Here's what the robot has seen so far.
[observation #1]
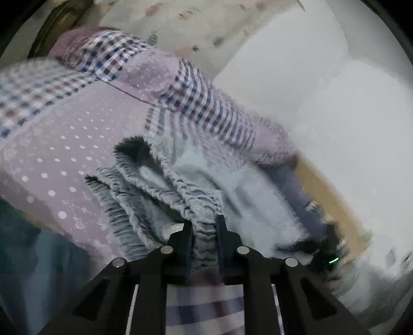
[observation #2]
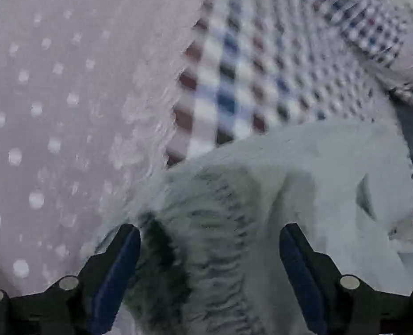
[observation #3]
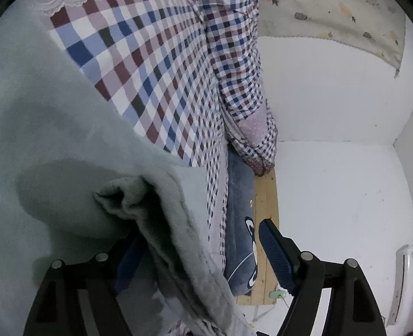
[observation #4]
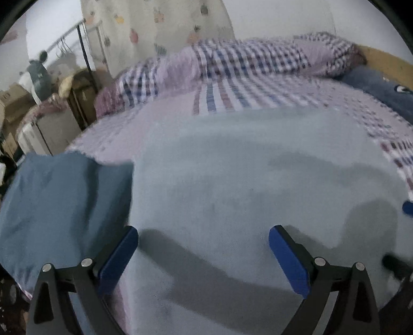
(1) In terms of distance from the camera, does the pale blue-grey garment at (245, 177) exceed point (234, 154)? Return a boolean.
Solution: false
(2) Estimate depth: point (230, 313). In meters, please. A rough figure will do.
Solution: It's roughly 0.08 m from the lens.
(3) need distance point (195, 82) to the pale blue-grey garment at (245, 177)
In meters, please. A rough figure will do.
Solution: 0.74 m
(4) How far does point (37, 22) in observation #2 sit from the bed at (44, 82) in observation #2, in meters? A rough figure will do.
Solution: Around 0.06 m.
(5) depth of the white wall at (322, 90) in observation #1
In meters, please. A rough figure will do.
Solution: 1.28 m from the camera.
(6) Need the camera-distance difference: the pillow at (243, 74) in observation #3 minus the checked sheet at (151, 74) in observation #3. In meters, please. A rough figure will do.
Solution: About 0.51 m further away.
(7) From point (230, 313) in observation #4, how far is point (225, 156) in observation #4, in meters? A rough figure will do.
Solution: I'd say 0.14 m.
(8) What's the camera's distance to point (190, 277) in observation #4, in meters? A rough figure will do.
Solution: 0.10 m, roughly.
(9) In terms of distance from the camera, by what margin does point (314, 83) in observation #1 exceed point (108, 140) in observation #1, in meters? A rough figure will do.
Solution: by 0.95 m
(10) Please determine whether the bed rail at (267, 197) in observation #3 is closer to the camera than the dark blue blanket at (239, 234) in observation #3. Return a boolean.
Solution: false
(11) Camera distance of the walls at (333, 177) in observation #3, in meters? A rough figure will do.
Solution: It's roughly 1.32 m from the lens.
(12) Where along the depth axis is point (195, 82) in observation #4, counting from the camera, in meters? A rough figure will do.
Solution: It's 0.74 m away.
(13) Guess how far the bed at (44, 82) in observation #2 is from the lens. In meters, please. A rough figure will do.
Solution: About 0.16 m from the camera.
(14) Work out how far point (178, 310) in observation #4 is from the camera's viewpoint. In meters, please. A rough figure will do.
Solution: That's 0.08 m.
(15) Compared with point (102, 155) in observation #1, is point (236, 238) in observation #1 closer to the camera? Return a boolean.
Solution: true
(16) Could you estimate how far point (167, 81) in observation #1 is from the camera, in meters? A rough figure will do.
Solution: 0.59 m, roughly.
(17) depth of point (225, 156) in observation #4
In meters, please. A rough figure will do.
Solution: The camera is 0.17 m from point (225, 156) in observation #4.
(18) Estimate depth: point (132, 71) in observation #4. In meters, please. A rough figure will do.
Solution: I'd estimate 0.73 m.
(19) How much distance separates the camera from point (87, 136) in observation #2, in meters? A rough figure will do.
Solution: Maybe 0.17 m.
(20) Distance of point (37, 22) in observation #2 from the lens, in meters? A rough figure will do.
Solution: The camera is 0.16 m from point (37, 22) in observation #2.
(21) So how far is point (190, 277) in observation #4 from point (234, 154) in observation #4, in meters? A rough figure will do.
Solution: They're about 0.13 m apart.
